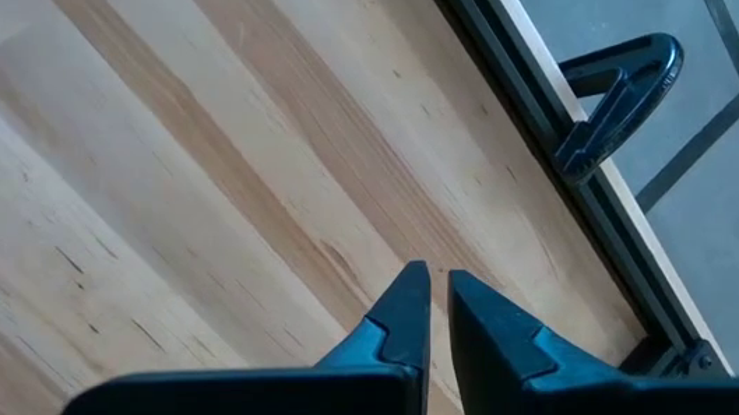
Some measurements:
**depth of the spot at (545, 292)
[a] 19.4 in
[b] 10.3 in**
[b] 10.3 in

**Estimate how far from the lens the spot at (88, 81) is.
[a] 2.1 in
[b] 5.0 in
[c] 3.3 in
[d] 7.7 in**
[d] 7.7 in

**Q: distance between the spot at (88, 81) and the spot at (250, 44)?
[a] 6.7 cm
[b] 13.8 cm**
[a] 6.7 cm

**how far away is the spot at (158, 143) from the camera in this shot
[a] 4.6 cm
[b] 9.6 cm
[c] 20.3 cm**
[c] 20.3 cm

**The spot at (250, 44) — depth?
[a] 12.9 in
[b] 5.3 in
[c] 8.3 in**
[c] 8.3 in

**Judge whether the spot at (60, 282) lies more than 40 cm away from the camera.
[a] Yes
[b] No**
[b] No

